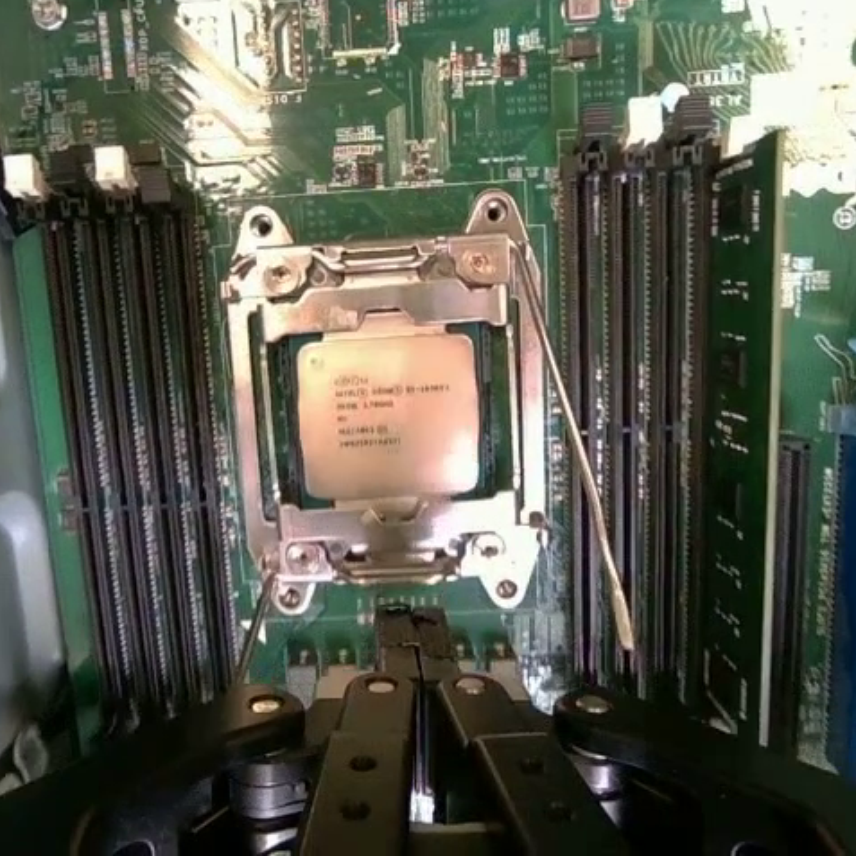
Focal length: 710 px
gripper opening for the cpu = 43 millimetres.
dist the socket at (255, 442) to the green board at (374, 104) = 86 millimetres.
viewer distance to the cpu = 169 millimetres.
